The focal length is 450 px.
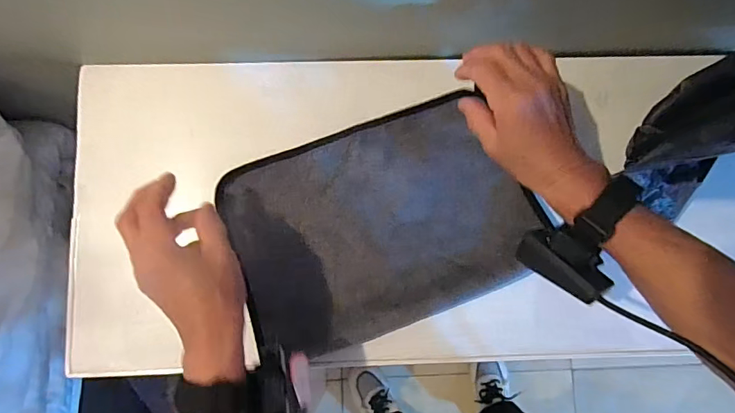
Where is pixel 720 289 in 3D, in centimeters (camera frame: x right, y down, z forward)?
(22.0, 5.2, 26.6)

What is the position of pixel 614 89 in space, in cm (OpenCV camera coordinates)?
(25.4, -12.0, 45.2)

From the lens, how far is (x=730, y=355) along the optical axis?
0.873 feet

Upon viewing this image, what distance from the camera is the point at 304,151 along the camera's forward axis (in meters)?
0.443

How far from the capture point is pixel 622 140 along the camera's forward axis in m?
0.444

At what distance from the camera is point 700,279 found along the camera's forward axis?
0.271 meters

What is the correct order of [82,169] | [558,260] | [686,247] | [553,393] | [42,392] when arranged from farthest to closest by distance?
[553,393] > [42,392] > [82,169] > [558,260] > [686,247]

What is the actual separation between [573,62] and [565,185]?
0.192 m

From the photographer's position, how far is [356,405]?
3.537ft

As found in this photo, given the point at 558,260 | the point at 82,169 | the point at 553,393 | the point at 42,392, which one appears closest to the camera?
the point at 558,260

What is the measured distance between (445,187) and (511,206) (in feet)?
0.218

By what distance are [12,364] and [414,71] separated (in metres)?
0.525

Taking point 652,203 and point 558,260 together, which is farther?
point 652,203

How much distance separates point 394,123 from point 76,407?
605 mm

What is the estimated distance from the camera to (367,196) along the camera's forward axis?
43.0cm

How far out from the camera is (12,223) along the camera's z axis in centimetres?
44.5

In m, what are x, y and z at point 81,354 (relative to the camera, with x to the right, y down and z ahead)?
(-0.264, 0.137, 0.424)

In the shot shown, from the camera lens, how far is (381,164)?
428 millimetres

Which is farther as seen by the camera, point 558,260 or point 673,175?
point 673,175

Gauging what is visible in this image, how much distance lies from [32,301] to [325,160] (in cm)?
36.2

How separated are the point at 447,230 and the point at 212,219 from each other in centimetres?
21.3

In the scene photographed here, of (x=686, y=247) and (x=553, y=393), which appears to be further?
(x=553, y=393)

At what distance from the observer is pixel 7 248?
0.439m
